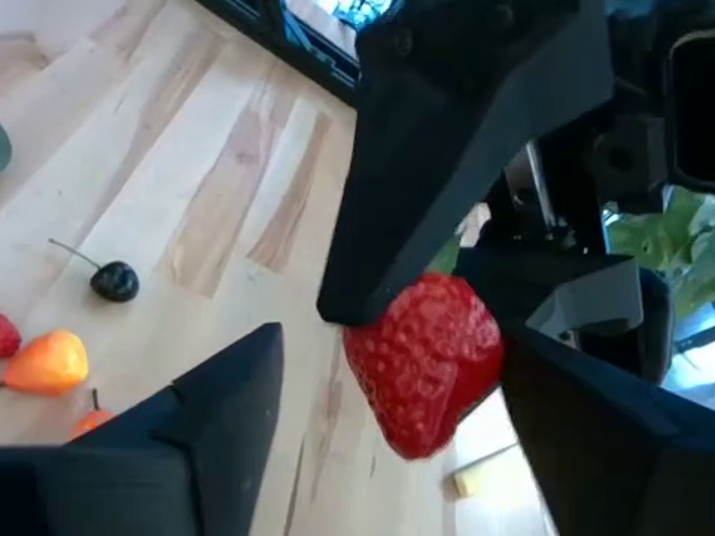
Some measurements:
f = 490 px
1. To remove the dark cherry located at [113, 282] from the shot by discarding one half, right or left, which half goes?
left
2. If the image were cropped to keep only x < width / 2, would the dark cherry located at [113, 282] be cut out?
no
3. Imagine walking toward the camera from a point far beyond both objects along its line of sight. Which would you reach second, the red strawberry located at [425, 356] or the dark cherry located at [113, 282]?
the red strawberry
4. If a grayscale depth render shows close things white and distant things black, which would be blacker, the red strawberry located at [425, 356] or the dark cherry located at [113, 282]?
the dark cherry
